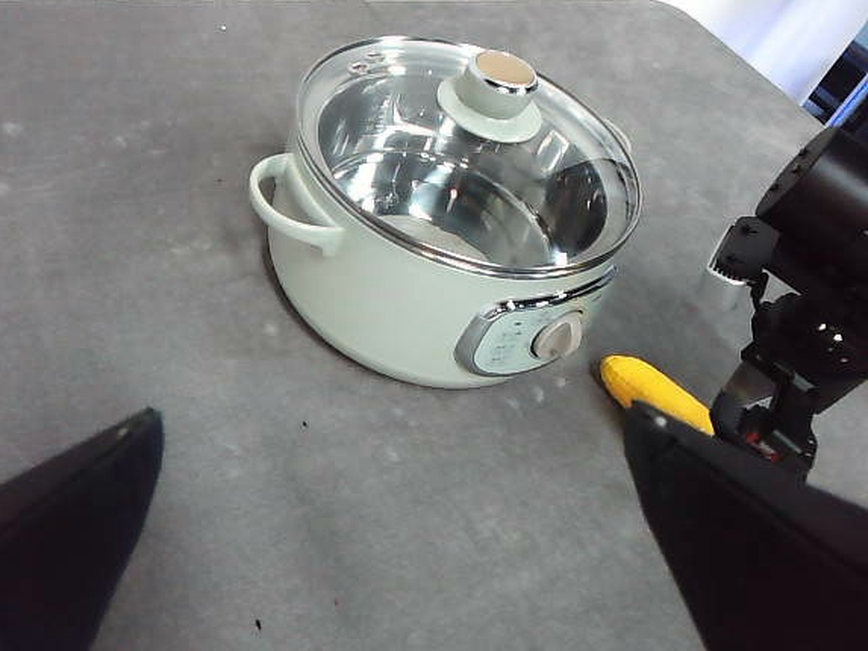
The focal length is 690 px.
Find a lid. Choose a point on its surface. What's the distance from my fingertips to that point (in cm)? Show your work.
Where the fingertips would meet: at (394, 427), depth ≈ 13.3 cm
Lid: at (438, 190), depth ≈ 56.2 cm
Ahead = object depth − fingertip depth = 56.2 − 13.3 = 42.9 cm
Right of the fingertips ≈ 3.6 cm
Down from the fingertips ≈ -10.8 cm
Total distance = √(ahead² + right² + down²) = √(42.9² + 3.6² + (-10.8)²) = 44.4 cm
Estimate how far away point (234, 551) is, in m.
0.38
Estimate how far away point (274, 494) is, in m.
0.41
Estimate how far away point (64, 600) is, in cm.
9.8
